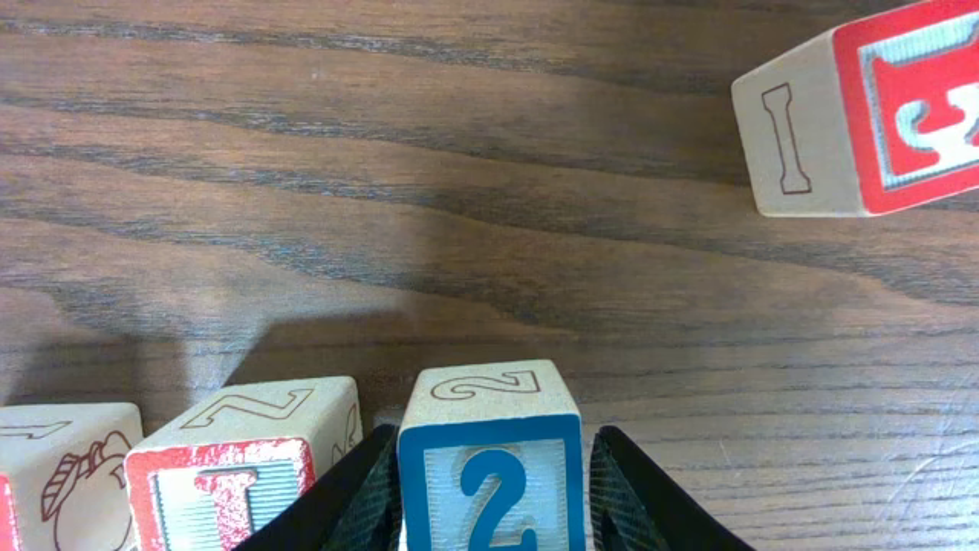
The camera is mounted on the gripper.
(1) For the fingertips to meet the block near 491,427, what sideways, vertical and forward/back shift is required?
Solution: Right 0.1 cm / up 1.6 cm / back 1.0 cm.
